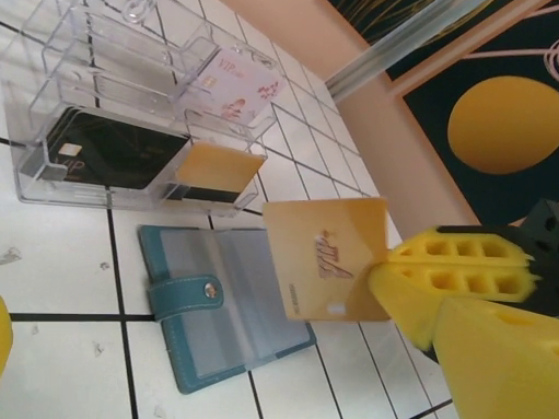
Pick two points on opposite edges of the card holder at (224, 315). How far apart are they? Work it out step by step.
True size: about 10.1 cm
Opposite edges: (194, 229), (249, 369)
Apparent size = sqrt((249 - 194)^2 + (369 - 229)^2) = 150 px
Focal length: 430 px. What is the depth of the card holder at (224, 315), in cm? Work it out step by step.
Distance = focal length * true size / apparent size = 430 * 10.1 / 150 = 29.0 cm
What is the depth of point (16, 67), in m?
0.28
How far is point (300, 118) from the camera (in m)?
0.66
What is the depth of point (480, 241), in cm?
20.1
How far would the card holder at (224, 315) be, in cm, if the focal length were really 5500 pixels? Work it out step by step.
Distance = focal length * true size / apparent size = 5500 * 10.1 / 150 = 370.3 cm
